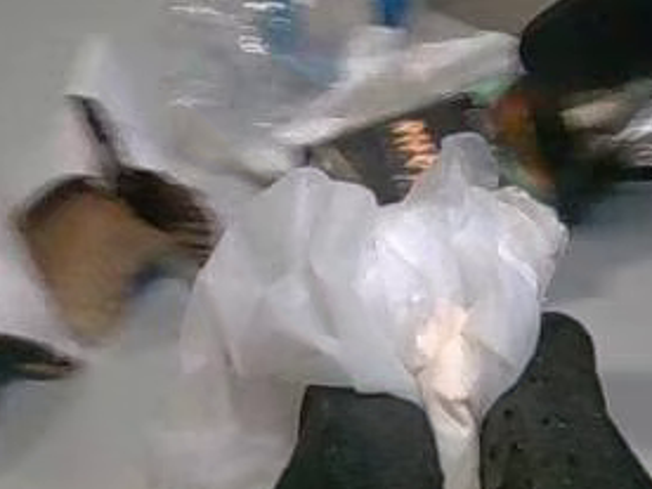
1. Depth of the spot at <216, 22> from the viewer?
29.1 cm or so.
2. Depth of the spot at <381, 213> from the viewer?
10.3 cm or so.
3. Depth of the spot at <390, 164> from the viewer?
24.4 cm or so.
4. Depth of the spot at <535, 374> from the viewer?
8.2 cm or so.
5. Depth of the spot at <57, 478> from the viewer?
21.8 cm or so.
